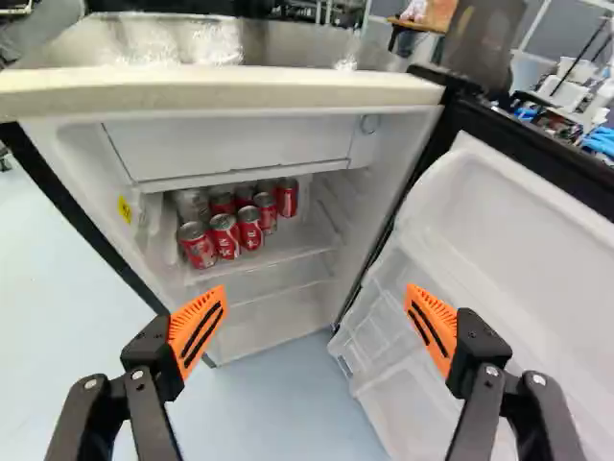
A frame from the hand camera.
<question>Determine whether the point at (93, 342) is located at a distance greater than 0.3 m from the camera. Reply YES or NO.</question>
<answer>YES</answer>
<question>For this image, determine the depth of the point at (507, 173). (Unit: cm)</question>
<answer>24.2 cm</answer>
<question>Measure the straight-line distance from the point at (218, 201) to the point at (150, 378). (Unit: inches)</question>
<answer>18.9 in</answer>
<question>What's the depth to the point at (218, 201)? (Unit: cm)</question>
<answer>53.0 cm</answer>
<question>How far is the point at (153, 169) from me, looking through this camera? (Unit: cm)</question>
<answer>30.3 cm</answer>
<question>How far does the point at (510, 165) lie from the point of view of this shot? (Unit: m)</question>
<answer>0.240 m</answer>
